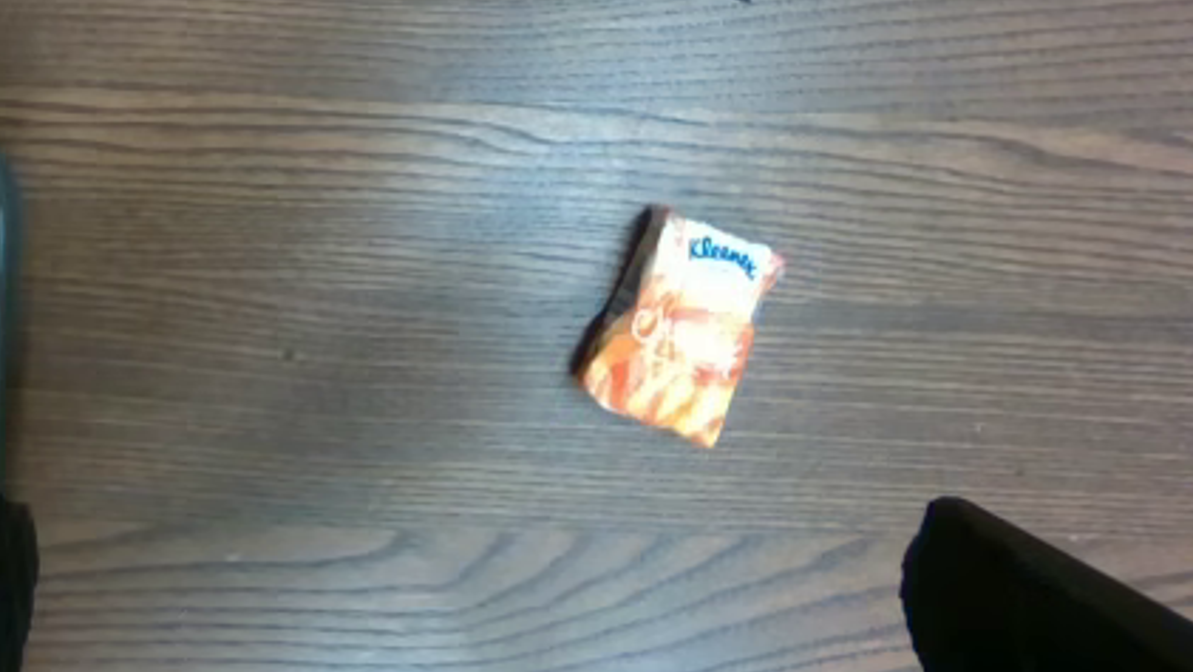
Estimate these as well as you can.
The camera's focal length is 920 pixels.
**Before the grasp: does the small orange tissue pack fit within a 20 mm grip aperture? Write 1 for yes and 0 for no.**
0

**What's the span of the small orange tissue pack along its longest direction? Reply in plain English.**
72 mm.

